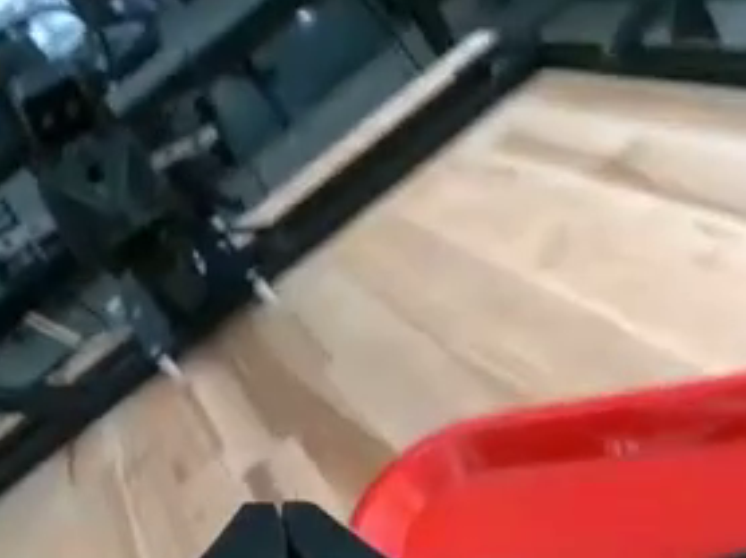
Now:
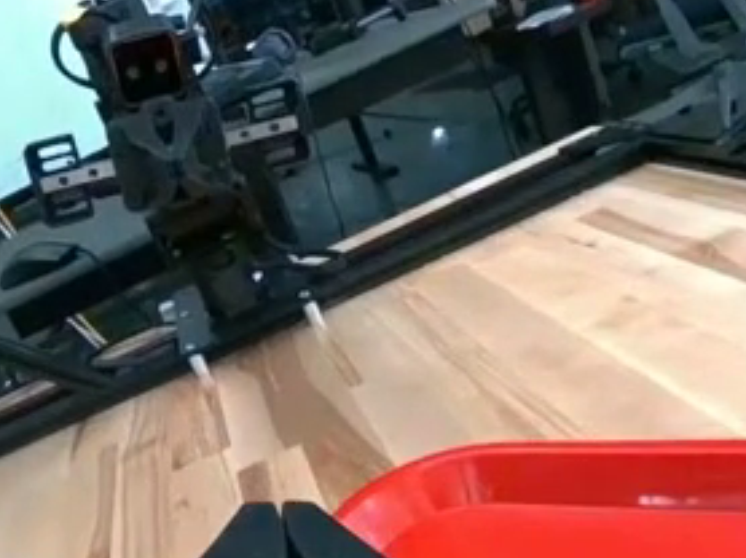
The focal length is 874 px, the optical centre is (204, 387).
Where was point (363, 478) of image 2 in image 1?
[364, 462]
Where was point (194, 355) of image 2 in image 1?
[161, 357]
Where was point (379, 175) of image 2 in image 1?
[261, 79]
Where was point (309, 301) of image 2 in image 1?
[257, 279]
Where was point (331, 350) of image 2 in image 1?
[292, 327]
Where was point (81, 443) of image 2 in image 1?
[78, 469]
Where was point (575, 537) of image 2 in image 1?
[575, 494]
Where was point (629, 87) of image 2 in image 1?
out of view
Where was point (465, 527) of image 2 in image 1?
[474, 500]
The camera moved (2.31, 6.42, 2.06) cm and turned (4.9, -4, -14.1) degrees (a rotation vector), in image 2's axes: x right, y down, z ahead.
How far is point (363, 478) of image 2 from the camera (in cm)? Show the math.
Match in image 1: (364, 462)
Lens distortion: small
With the camera's turn undone = (364, 462) rotated by (-4.9, 4, 14.1) degrees = (397, 585)
Disparity in y = 585 - 478 = 107 px
Pixels from centre = 585 - 387 = 198 px
Depth = (focal length * move down - pixels from centre * move ahead) / disparity = (874 * 6.42 - 198 * 2.06) / 107 = (5611.08 - 407.88) / 107 = 5203.2 / 107 = 48.6 cm
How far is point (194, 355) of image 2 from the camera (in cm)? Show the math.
Match in image 1: (161, 357)
Lens distortion: small
With the camera's turn undone = (161, 357) rotated by (-4.9, 4, 14.1) degrees = (221, 429)
Disparity in y = 429 - 355 = 74 px
Pixels from centre = 429 - 387 = 42 px
Depth = (focal length * move down - pixels from centre * move ahead) / disparity = (874 * 6.42 - 42 * 2.06) / 74 = (5611.08 - 86.52) / 74 = 5524.56 / 74 = 74.7 cm
